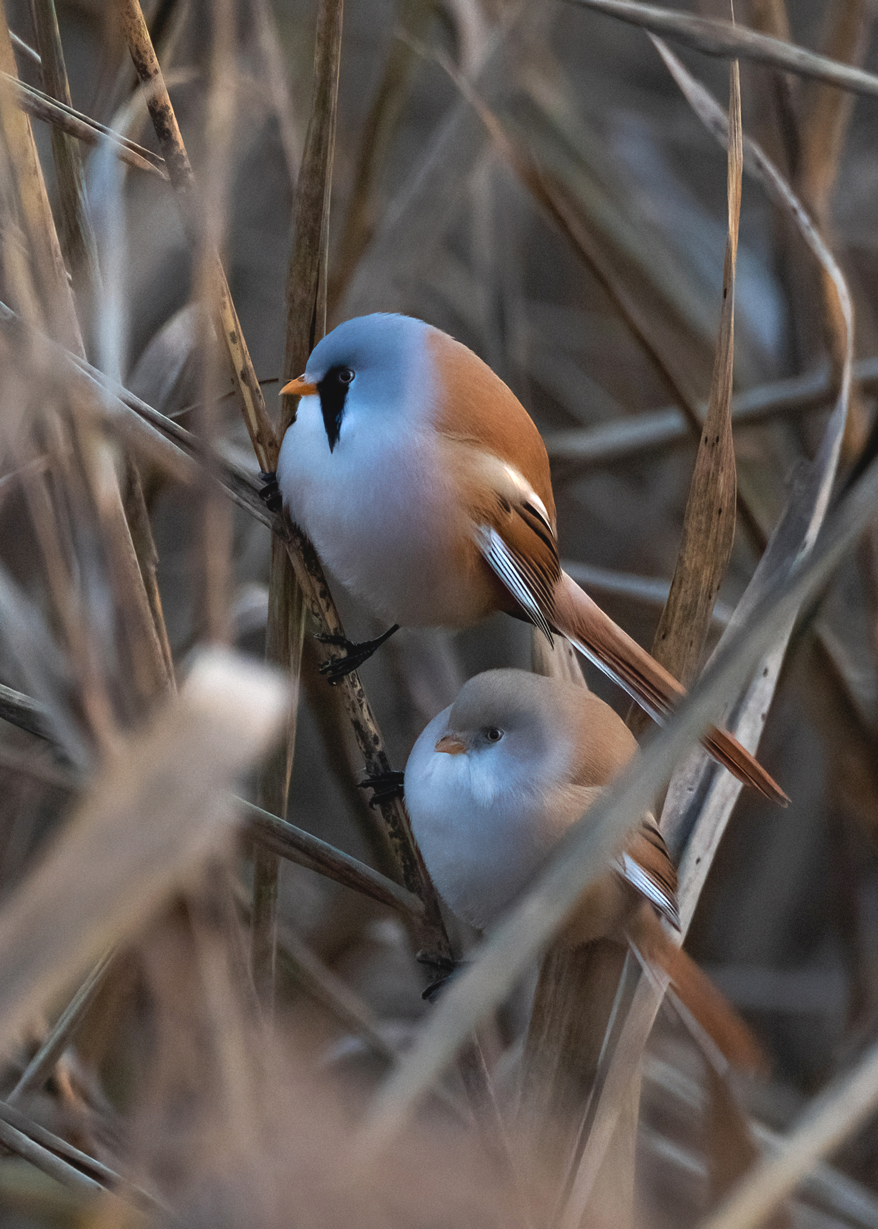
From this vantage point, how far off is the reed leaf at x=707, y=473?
13.8 in
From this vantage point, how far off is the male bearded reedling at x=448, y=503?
15.3 in
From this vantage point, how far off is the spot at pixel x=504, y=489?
15.8 in
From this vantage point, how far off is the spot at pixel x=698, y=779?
14.5 in
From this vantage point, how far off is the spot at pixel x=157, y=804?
8.6 in
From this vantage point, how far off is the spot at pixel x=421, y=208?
17.5 in
